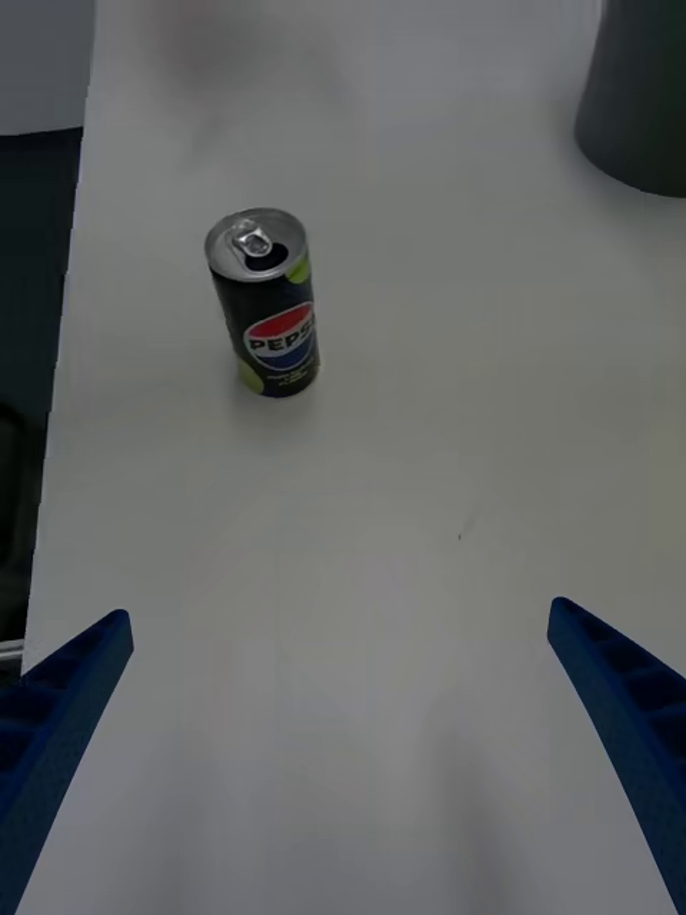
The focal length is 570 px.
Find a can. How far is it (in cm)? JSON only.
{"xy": [269, 305], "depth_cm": 28.2}
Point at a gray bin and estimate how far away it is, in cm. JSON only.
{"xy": [636, 100], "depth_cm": 40.7}
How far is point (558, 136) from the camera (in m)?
0.48
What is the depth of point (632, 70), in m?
0.40
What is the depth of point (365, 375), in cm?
36.4
